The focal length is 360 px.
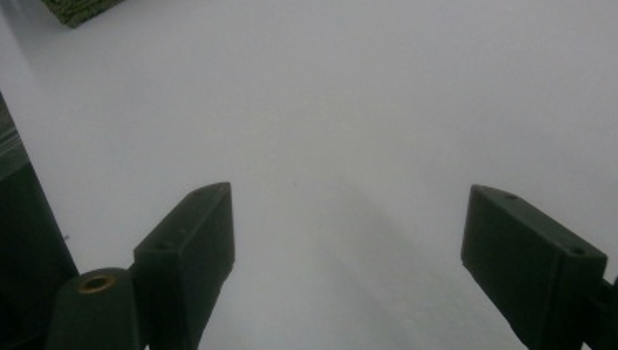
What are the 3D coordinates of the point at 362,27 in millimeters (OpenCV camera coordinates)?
(40, -112, 273)

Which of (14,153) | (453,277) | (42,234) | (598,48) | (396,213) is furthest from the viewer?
(14,153)

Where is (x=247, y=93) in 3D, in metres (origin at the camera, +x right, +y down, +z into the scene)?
(-0.043, -0.058, 0.258)

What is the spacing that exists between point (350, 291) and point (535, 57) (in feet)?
0.637

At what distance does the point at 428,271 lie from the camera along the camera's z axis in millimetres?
178

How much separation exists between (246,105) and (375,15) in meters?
0.123

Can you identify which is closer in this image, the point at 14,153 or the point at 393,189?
the point at 393,189

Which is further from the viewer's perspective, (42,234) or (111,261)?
(42,234)

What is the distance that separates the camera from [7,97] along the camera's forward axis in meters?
0.298

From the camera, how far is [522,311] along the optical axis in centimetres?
7.5

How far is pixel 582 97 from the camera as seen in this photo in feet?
0.698

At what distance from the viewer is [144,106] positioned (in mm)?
268

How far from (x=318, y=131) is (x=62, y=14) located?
262mm

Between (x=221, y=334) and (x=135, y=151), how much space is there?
139 mm

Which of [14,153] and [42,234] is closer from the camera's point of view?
[42,234]

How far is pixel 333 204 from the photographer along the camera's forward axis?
20.4cm

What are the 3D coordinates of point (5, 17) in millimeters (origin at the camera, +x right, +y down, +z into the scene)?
(-294, -153, 356)

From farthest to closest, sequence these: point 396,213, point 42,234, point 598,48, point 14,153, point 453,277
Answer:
point 14,153 > point 42,234 > point 598,48 > point 396,213 > point 453,277

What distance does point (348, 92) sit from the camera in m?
0.244

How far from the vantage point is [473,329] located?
6.39 inches

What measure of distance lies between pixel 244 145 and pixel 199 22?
140 mm

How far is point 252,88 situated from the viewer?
0.260 m

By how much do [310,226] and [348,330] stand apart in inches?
2.27
